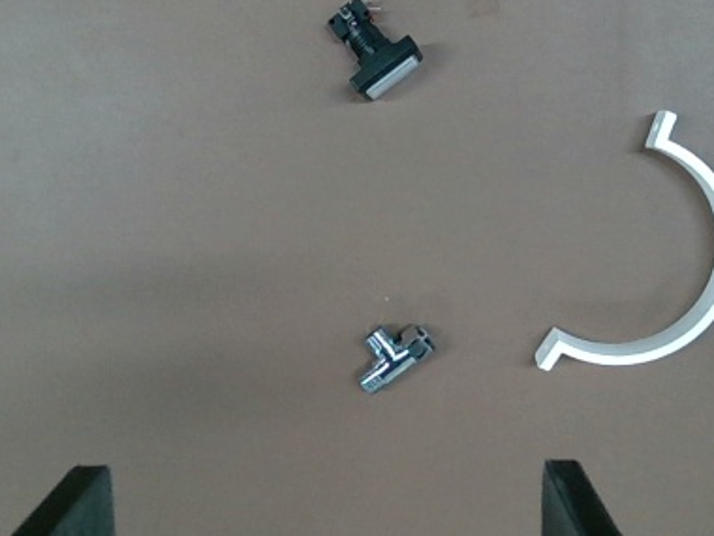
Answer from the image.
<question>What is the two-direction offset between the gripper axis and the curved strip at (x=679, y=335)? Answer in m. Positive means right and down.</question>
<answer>[+0.22, +0.06]</answer>
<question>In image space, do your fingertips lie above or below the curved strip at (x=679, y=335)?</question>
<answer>below</answer>
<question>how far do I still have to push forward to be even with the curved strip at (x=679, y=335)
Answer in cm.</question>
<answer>33</answer>
